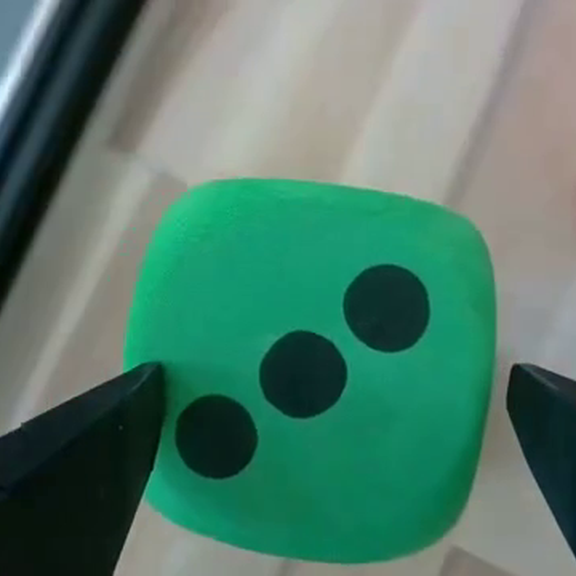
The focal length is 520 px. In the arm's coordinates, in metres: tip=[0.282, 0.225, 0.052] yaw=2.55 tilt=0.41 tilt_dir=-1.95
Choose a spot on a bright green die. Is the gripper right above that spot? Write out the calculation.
Bright green die: at (314, 372)
Spot straight below the gripper: (341, 382)
Error right in the image ≈ -0.006 m
Error up in the image ≈ 0.002 m
Image right, in the arm's axes = (cos(yaw), sin(yaw)) = (cos(2.55), sin(2.55)) = (-0.830, 0.558)
Image up, in the arm's axes = (-sin(yaw), cos(yaw)) = (-0.558, -0.830)
Move = error right * image right + error up * image up = -0.006 * (-0.830, 0.558) + 0.002 * (-0.558, -0.830) = (0.004, -0.005) m
New position = tip + move = (0.282, 0.225) + (0.004, -0.005) = (0.286, 0.220) m
Distance to move = sqrt(0.004^2 + (-0.005)^2) = 0.006 m
Lined up (within 0.02 m)? 0.006 < 0.02, so yes
